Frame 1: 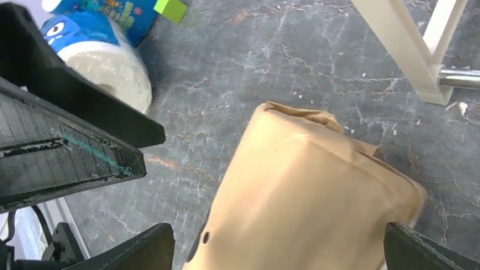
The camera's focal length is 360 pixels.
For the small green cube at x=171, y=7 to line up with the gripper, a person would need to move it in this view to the right.
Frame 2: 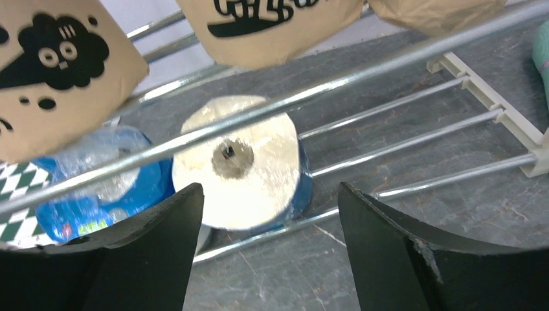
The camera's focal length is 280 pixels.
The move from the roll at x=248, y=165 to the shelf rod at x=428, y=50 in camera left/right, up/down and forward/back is 9.4 centimetres right, 5.9 centimetres up and 7.8 centimetres back.
